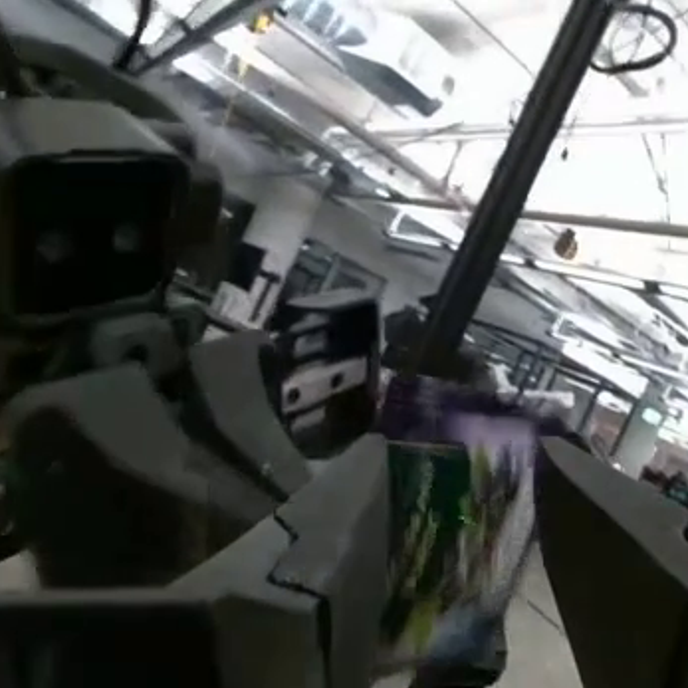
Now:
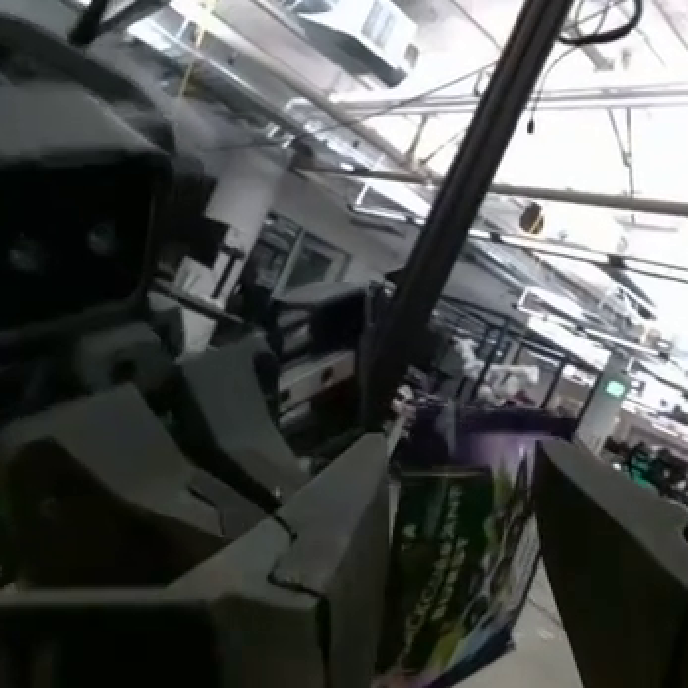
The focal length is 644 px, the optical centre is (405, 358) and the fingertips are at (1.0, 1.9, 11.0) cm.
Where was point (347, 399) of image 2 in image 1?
[360, 406]
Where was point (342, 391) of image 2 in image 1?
[353, 397]
